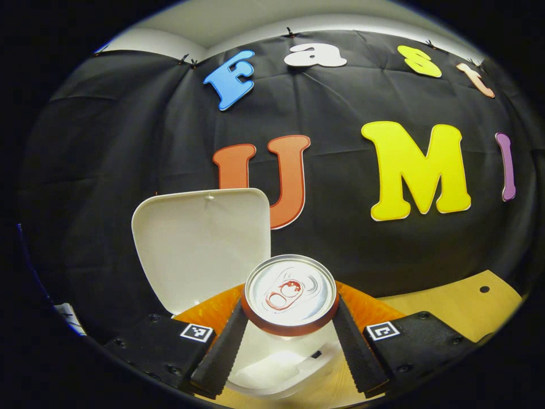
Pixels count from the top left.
The distance from the camera to the red pop can located at <290, 294> is 10.9 cm.
The 3D distance between the point at <213, 312> and the red pop can located at <290, 294> comes to 5.4 cm.
The estimated distance from the point at <288, 130> to the point at <385, 207> is 36.1 cm.
The estimated distance from the point at <216, 215> to the point at <334, 271> is 38.9 cm.
Looking at the point at <336, 136> and the point at <169, 97>, the camera sits closer to the point at <336, 136>.
distance from the point at <336, 136> to the point at <169, 97> is roughly 77.8 cm
The point at <288, 130> sits 48.2 cm from the camera.
